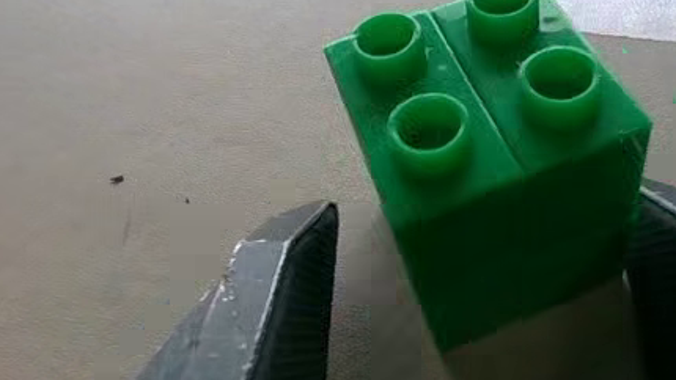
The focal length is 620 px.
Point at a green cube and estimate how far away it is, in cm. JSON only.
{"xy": [492, 148], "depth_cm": 7.9}
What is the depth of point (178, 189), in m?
0.128
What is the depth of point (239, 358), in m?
0.065
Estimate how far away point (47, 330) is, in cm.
11.0
